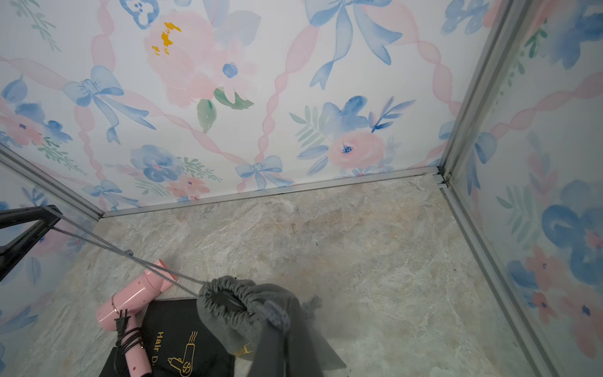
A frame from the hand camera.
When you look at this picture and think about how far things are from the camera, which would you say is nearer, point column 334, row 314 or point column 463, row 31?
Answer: point column 463, row 31
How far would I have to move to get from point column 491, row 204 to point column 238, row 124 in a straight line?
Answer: 56.7 cm
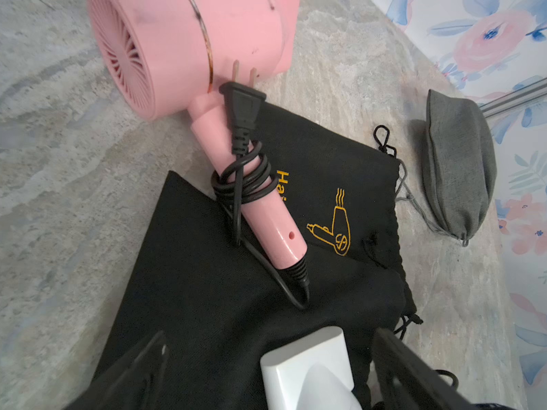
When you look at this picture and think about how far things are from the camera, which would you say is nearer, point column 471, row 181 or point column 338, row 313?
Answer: point column 338, row 313
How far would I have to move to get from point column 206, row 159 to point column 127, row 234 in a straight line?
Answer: 7.8 cm
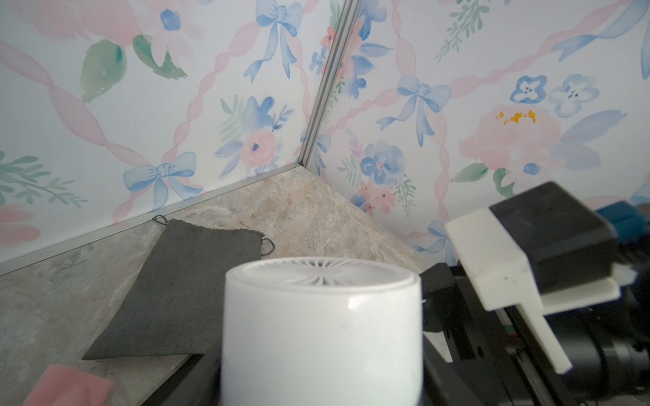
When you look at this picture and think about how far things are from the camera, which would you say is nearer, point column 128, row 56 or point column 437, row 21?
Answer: point column 128, row 56
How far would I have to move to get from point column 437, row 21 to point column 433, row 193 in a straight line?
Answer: 41.9 cm
